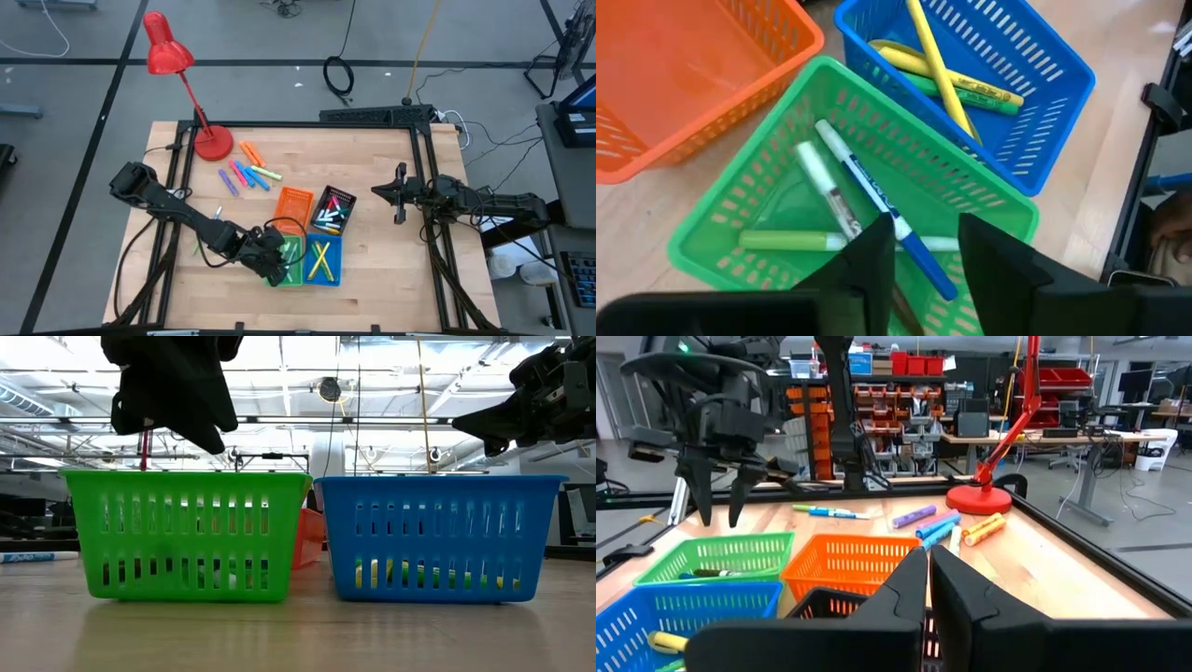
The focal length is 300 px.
The blue cap at (x=929, y=266): nearer than 100 millimetres to the end effector's fingertips? Write 1 for yes and 0 for no. -> 1
Quick one: lateral offset from the jaws to the green bin at (x=727, y=205) (millimetres)? Answer in a sentence. -> In the left-right direction, the green bin at (x=727, y=205) is displaced from the claw by 88 millimetres to the left.
How far in the gripper's pointing direction does the green bin at (x=727, y=205) lie beyond the fingertips (millimetres)? Answer in a sentence. -> Along the tool axis, the green bin at (x=727, y=205) sits beyond the tool tip by 28 millimetres.
gripper has to go left to reach the blue bin at (x=1043, y=103)? Write 1 for yes and 0 for no. -> 0
Forward gap along the tool axis between gripper tips and the blue bin at (x=1043, y=103) (millimetres)? Answer in a sentence. -> For the fingertips to be even with the blue bin at (x=1043, y=103), the arm must advance 143 millimetres.
For the gripper to line up with the blue bin at (x=1043, y=103), what vertical move in the tool frame is needed (millimetres)? Answer in a sentence. -> In the gripper's frame, the blue bin at (x=1043, y=103)'s up/down displacement from the approach line is 25 millimetres up.
